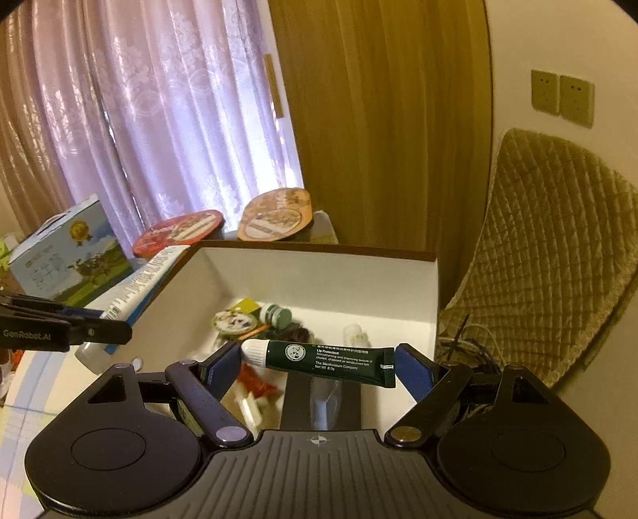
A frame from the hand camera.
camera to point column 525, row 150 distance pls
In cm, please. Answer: 45.8
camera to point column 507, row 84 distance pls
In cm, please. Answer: 47.8
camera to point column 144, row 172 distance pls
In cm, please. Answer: 125.4
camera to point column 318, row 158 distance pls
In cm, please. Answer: 59.8
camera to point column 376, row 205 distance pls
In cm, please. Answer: 68.8
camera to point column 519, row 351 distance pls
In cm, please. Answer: 56.2
